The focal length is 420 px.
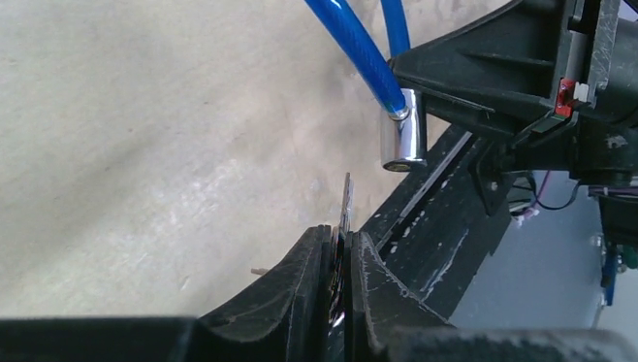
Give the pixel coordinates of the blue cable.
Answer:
(332, 7)

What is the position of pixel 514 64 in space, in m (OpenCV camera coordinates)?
(0.101, -0.060, 0.203)

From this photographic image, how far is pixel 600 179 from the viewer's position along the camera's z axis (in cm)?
37.3

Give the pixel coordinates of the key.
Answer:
(346, 207)

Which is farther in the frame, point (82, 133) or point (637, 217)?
point (637, 217)

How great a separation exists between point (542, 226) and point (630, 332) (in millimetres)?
2561

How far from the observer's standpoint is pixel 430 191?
0.368m

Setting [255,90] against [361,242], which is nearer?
[361,242]

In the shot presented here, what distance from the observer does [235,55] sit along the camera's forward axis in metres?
0.231

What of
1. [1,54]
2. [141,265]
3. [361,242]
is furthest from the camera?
[141,265]

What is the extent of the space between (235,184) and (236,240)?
0.102 ft

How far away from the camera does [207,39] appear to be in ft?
0.724

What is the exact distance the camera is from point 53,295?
18.4 cm

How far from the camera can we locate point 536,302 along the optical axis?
0.547 metres

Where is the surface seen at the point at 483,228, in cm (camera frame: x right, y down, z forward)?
(17.6, 5.1, 42.9)

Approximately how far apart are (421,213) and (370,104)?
11.2 centimetres

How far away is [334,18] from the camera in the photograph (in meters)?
0.146

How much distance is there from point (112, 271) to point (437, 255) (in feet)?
0.881

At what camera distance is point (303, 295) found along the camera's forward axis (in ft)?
0.287
